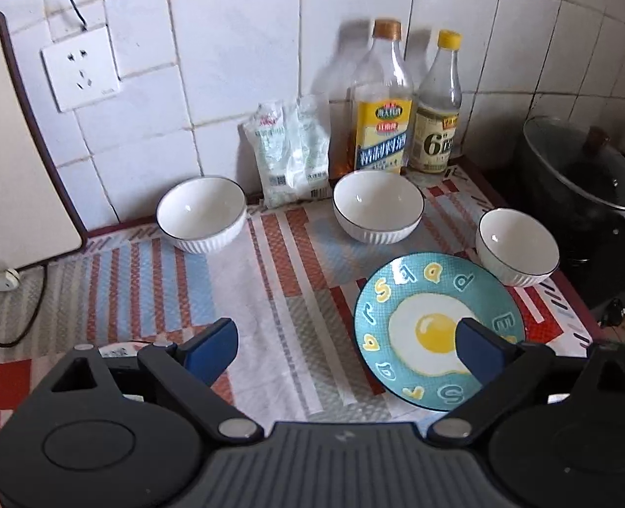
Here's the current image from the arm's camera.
The surface at (175, 243) lies at roughly 426 mm from the camera.
Measured from the camera, the surface at (226, 236) is 432 mm away.
The distance between the lens and the surface at (250, 142) is 479 mm.
